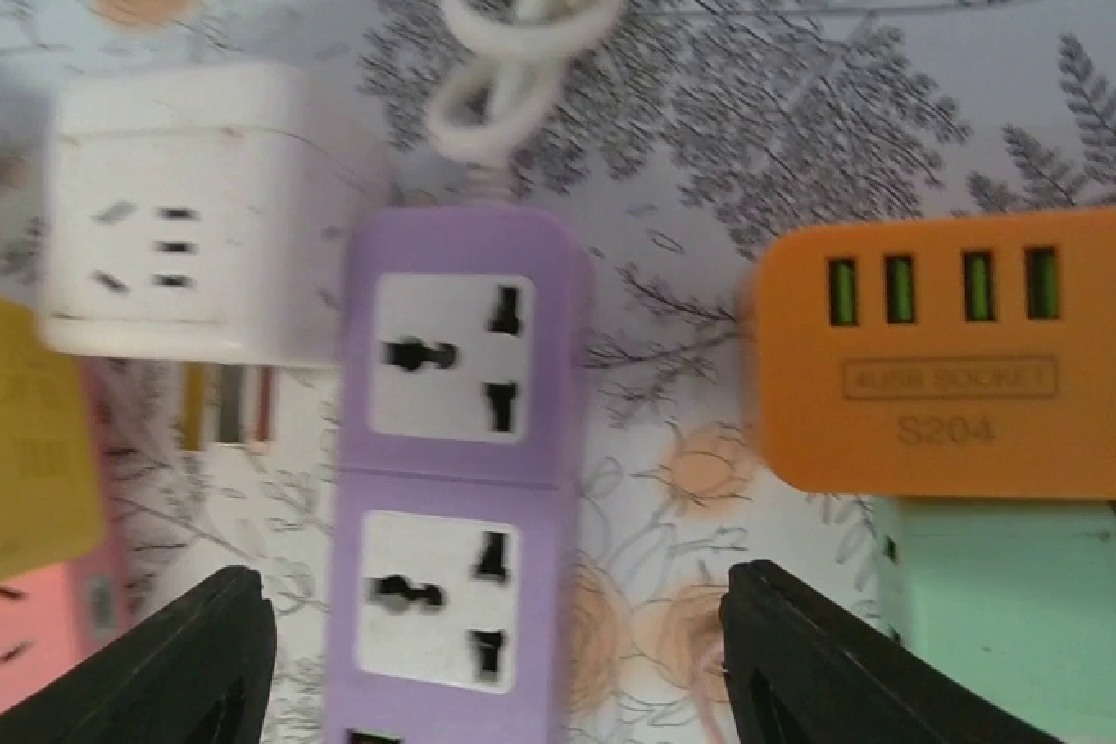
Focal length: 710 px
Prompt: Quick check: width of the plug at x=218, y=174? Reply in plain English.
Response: 6.0 cm or so.

